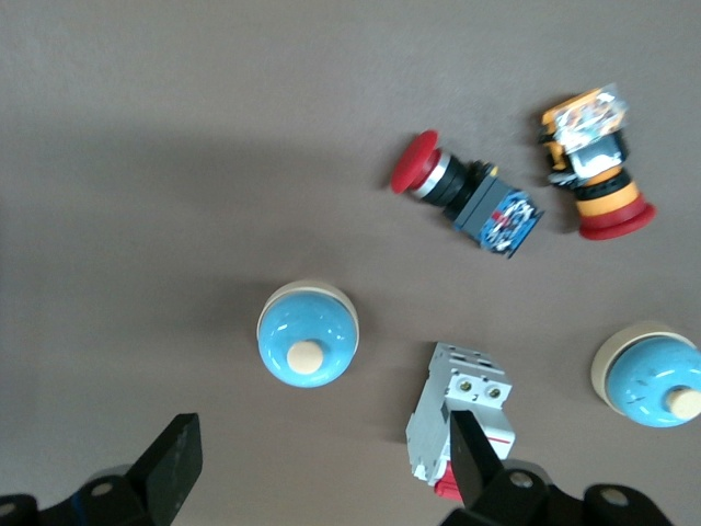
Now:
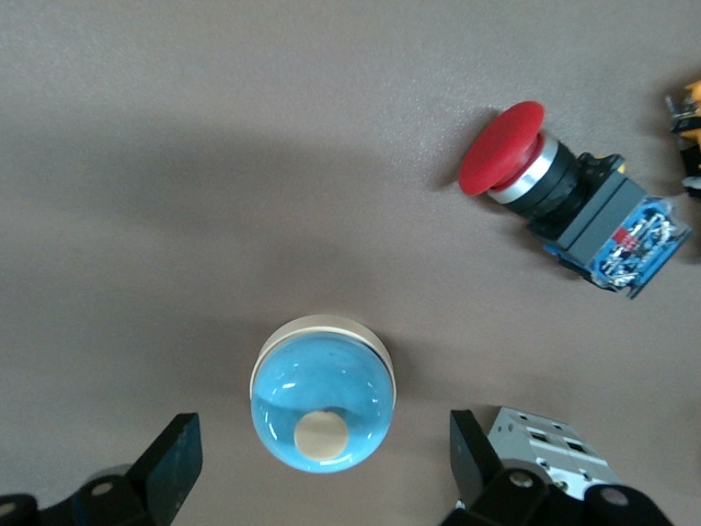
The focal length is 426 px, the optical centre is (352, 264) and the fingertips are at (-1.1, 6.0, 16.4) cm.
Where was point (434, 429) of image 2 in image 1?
[390, 359]
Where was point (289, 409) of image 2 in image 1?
[283, 341]
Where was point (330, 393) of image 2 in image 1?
[311, 330]
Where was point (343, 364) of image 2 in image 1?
[320, 312]
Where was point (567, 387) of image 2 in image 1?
[483, 326]
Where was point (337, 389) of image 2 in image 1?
[316, 328]
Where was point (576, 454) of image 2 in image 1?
[483, 367]
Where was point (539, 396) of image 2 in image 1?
[463, 333]
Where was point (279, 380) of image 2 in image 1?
[276, 323]
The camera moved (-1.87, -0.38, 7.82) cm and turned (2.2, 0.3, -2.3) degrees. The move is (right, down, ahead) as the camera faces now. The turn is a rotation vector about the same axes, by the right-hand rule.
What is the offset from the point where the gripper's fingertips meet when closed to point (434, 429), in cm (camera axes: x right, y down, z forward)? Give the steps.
Match in image 1: (390, 359)
Lens distortion: small
Corrected for the turn = (390, 359) rotated by (-2.2, -0.3, 2.3) degrees = (384, 378)
Disparity in y = 378 - 429 = -51 px
Pixels from centre = 378 - 264 = 114 px
Depth = (focal length * move down - pixels from centre * move ahead) / disparity = (426 * (-0.38) - 114 * 7.82) / (-51) = (-161.88 - 891.48) / (-51) = -1053.36 / (-51) = 20.7 cm
Right of the camera = (x - centre x) * depth / focal length = (434 - 352) * 20.7 / 426 = 4.0 cm
Down from the camera = (y - centre y) * depth / focal length = (429 - 264) * 20.7 / 426 = 8.0 cm
From the fingertips = (right, down, depth) - fingertips = (4.0, 8.0, 20.7) - (-1.1, 6.0, 16.4) = (5.1, 2.0, 4.3) cm
If I closed now, would that point be between the fingertips? no
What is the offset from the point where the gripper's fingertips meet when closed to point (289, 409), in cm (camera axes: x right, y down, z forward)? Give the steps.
Match in image 1: (283, 341)
Lens distortion: small
Corrected for the turn = (283, 341) rotated by (-2.2, -0.3, 2.3) degrees = (277, 355)
Disparity in y = 355 - 409 = -54 px
Pixels from centre = 355 - 264 = 91 px
Depth = (focal length * move down - pixels from centre * move ahead) / disparity = (426 * (-0.38) - 91 * 7.82) / (-54) = (-161.88 - 711.62) / (-54) = -873.5 / (-54) = 16.2 cm
Right of the camera = (x - centre x) * depth / focal length = (289 - 352) * 16.2 / 426 = -2.4 cm
Down from the camera = (y - centre y) * depth / focal length = (409 - 264) * 16.2 / 426 = 5.5 cm
From the fingertips = (right, down, depth) - fingertips = (-2.4, 5.5, 16.2) - (-1.1, 6.0, 16.4) = (-1.3, -0.5, -0.2) cm
If I closed now, would that point be between the fingertips? yes
